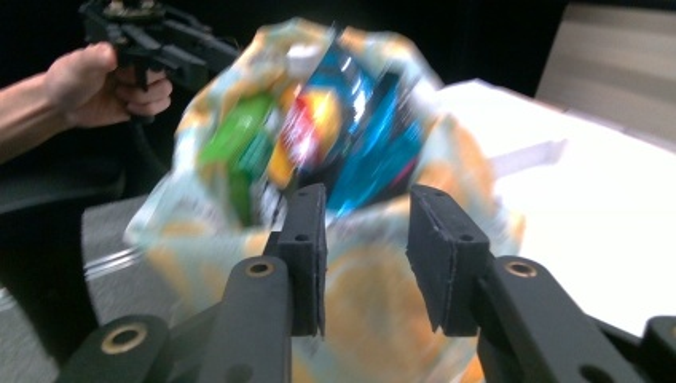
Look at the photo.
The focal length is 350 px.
Question: Report the depth value at point x=447, y=213. [centimetres] Answer in a sentence.
Answer: The camera is 8.5 centimeters from point x=447, y=213.

Question: Can you tell me whether point x=19, y=364 or point x=102, y=232 is closer to the camera? Answer in a sentence.
Answer: Point x=19, y=364 is closer.

Question: Which is the far one, point x=503, y=125 or point x=47, y=246? Tell me briefly.
Answer: Point x=503, y=125, I'd say.

Question: Along the viewing direction, how far away is point x=600, y=225? [centimetres] Tell me briefly.
Answer: Close to 31.9 centimeters.

Question: Could you estimate how far point x=349, y=268 is from the camera? [centimetres] Tell me briefly.
Answer: Depth: 13.6 centimeters.

Question: distance point x=600, y=225 and point x=102, y=232
[centimetres] Answer in a sentence.
Answer: That's roughly 167.1 centimeters.

Question: how far point x=349, y=268 from point x=447, y=213
[centimetres] Tell me briefly.
Answer: Roughly 6.1 centimeters.

